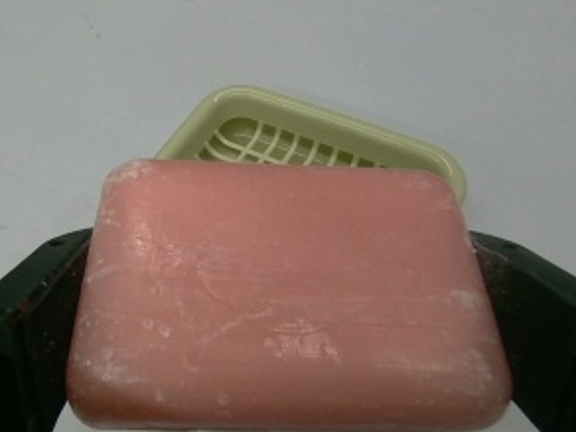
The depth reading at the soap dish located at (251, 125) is 8 inches.
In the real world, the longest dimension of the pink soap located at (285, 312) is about 3 inches.
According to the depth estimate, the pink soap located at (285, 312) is 3 inches from the camera.
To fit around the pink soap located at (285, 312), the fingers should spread 2 inches.
